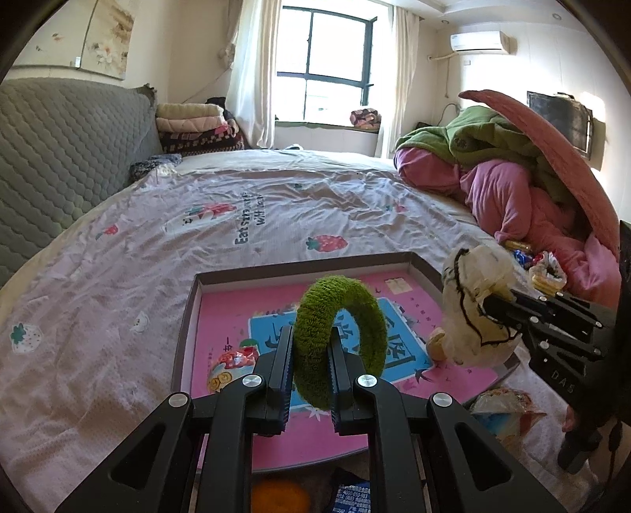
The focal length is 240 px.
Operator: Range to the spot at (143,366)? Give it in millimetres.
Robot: 182 millimetres, roughly.
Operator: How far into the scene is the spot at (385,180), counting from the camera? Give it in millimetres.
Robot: Looks like 777 millimetres.
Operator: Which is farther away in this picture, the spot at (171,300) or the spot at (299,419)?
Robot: It would be the spot at (171,300).
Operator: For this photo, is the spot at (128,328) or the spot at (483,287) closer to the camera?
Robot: The spot at (483,287), by the look of it.
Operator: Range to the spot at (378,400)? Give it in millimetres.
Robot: That's 69 millimetres.
